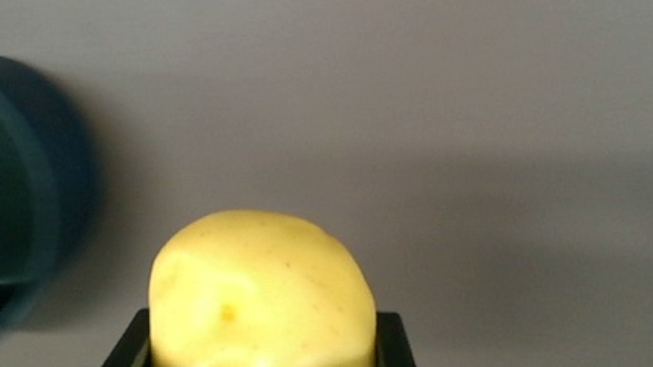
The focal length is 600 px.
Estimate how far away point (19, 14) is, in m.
0.374
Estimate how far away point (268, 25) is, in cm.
36.5
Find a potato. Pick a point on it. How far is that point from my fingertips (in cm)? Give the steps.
Where the fingertips would meet: pixel (272, 343), depth ≈ 16.4 cm
Potato: pixel (262, 304), depth ≈ 13.2 cm
Ahead = object depth - fingertip depth = 13.2 - 16.4 = -3.2 cm
Right of the fingertips ≈ 0.0 cm
Down from the fingertips ≈ -2.0 cm
Total distance = sqrt(ahead^2 + right^2 + down^2) = sqrt((-3.2)^2 + 0.0^2 + (-2.0)^2) = 3.8 cm
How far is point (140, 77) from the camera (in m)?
0.374
